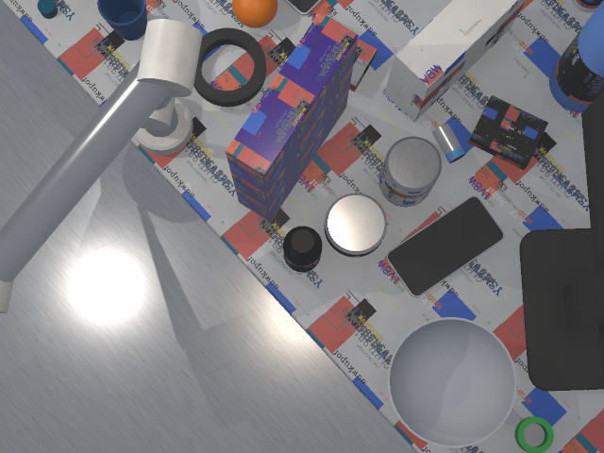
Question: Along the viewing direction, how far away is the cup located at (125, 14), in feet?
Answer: 5.0 ft

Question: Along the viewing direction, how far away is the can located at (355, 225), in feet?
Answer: 4.7 ft

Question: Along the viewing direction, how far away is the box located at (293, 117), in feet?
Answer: 3.9 ft

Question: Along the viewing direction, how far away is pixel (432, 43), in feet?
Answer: 4.4 ft

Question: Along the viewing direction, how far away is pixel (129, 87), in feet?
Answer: 3.8 ft

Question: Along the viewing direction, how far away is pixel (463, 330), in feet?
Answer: 4.6 ft

